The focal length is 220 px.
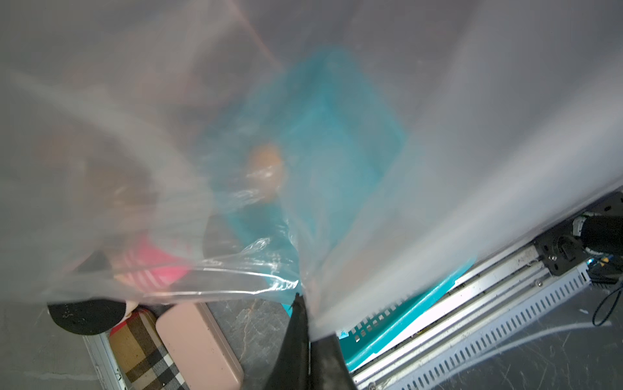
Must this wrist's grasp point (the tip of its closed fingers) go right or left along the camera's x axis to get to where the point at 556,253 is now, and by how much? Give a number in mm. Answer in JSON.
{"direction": "right", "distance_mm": 445}

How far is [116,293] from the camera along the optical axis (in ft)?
1.06

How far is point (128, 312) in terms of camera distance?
334 millimetres

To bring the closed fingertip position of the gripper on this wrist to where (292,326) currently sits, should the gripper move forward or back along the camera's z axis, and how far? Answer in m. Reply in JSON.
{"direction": "back", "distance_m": 0.018}

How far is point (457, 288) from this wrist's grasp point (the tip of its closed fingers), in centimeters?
41.8

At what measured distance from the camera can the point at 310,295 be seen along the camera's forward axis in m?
0.10

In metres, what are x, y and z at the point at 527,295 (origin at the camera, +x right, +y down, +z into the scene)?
(0.398, 0.187, 0.400)

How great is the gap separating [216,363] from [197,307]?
0.09 meters

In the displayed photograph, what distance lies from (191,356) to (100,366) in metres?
0.20

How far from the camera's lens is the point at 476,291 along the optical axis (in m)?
0.40

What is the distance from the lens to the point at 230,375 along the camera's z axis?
1.143 feet

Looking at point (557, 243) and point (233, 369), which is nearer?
point (233, 369)

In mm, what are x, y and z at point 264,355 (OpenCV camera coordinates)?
(-81, 275, 378)

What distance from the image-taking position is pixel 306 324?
0.255 feet

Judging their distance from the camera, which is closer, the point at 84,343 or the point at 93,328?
the point at 93,328

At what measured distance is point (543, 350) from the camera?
39.4cm

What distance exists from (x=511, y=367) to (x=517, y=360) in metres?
0.01

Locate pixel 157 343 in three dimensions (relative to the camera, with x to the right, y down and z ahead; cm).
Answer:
(-24.4, 23.4, 34.6)

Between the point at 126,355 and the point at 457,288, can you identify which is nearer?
the point at 126,355

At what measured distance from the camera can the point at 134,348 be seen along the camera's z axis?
0.34m

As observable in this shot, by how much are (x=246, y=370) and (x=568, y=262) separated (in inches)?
23.71

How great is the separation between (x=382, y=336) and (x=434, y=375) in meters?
0.21

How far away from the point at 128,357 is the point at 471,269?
0.59m

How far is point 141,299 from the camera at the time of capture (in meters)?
0.34

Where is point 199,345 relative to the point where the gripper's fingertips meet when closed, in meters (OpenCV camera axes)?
(-0.179, 0.188, 0.253)
